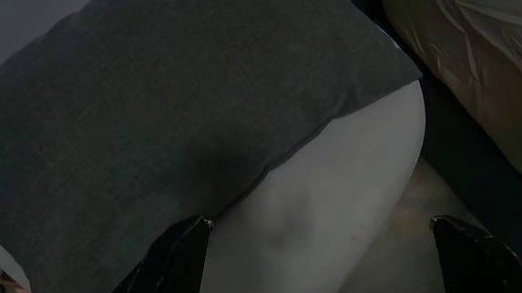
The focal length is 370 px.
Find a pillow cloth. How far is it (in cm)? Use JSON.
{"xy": [157, 103], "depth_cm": 28.4}
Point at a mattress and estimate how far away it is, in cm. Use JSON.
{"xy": [498, 34], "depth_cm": 46.3}
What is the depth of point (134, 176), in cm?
27.7
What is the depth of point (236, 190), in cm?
32.8
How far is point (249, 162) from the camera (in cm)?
31.9
